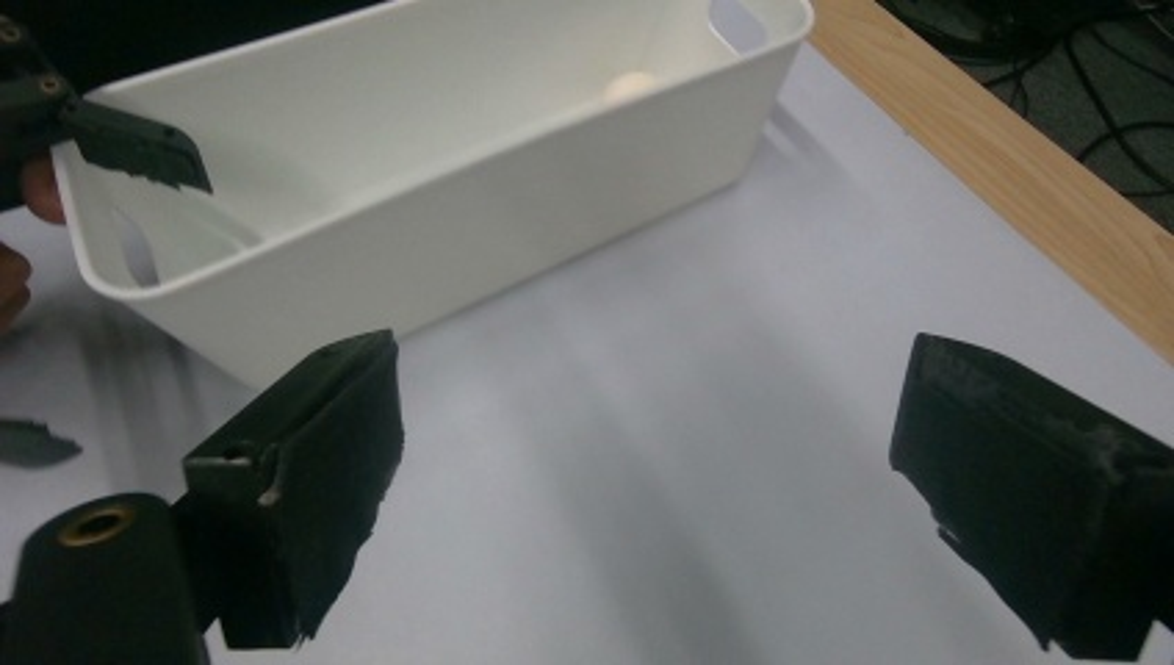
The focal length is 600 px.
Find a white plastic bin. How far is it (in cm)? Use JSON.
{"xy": [441, 139], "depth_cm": 30.6}
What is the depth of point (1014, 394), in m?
0.07
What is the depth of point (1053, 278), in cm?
30.1
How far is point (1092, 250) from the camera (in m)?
0.33
